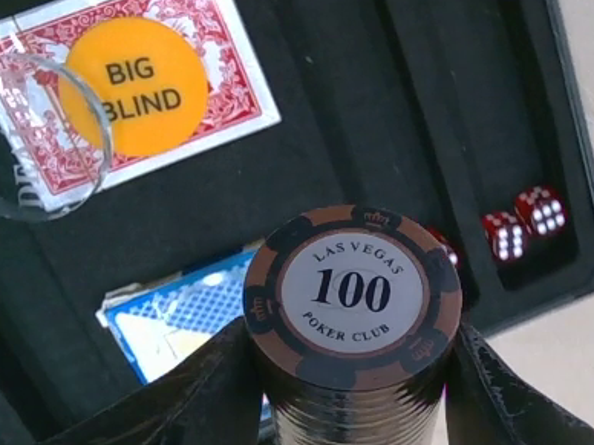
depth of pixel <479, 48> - 278 millimeters.
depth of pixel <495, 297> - 288 millimeters.
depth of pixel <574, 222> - 283 millimeters.
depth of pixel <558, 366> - 363 millimeters.
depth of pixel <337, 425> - 121 millimeters.
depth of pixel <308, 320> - 118 millimeters.
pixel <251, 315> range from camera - 120 millimeters.
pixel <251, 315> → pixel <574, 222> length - 211 millimeters.
